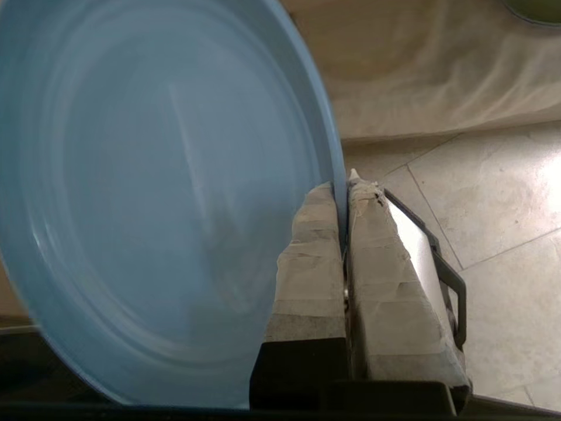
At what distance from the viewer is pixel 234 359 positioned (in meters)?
0.179

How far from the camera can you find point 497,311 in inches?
36.81

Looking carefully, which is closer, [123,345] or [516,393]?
[123,345]

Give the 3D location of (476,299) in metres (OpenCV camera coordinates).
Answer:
(0.522, 0.236, 0.955)

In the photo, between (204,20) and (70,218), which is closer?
(204,20)

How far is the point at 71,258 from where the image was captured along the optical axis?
0.207m

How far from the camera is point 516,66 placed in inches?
21.08

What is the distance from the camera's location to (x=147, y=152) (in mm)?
186

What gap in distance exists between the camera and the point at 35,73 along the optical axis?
18.1 centimetres

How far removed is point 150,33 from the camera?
0.162m

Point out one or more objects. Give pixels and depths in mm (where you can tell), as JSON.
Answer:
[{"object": "thin white cloth", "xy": [461, 76], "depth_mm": 574}, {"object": "tiled floor", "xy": [549, 234], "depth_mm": 881}, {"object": "green plate", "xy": [560, 7]}]

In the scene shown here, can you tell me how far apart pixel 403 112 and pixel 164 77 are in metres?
0.576

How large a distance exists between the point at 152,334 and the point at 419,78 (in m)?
0.566

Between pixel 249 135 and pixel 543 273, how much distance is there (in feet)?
3.312

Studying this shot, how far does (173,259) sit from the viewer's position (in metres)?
0.193

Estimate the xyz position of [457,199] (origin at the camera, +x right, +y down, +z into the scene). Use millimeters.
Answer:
(481, -29, 984)

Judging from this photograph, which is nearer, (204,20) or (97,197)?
(204,20)

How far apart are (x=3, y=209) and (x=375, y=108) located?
0.586 metres
